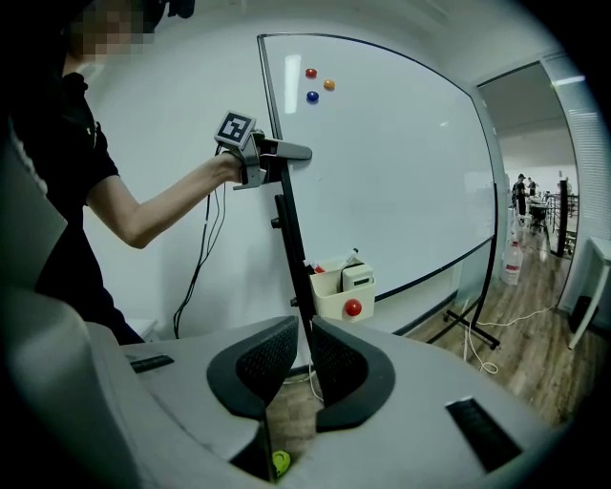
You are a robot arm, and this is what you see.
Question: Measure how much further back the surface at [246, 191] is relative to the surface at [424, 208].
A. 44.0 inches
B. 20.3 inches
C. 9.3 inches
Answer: C

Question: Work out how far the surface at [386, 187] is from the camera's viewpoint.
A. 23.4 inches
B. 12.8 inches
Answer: B

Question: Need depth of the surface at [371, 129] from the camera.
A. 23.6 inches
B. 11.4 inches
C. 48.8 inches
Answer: B

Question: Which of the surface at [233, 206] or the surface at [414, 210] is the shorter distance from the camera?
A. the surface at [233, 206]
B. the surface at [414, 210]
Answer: B

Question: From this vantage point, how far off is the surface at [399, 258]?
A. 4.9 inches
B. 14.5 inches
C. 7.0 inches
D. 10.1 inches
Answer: B

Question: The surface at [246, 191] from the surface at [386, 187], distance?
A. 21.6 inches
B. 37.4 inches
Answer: A

